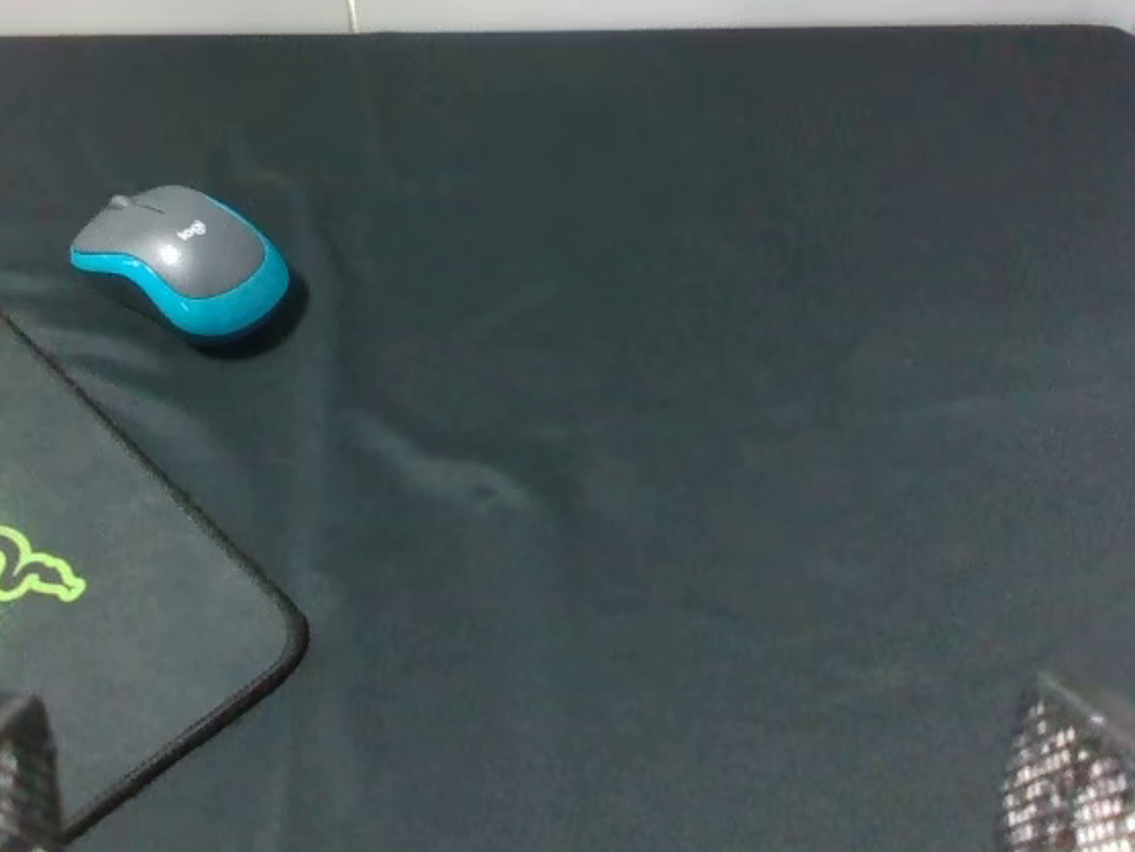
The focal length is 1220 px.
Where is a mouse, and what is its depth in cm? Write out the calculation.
Location: (204, 272)
Edges: (106, 206), (270, 315)
Span in the image = √((270 - 106)² + (315 - 206)²) = 197 px
Real span ≈ 8.1 cm
Depth = focal length × real span / span in the image = 1220 × 8.1 / 197 = 50.2 cm
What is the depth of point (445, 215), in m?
0.539
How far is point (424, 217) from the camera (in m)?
0.538
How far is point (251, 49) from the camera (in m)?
0.626
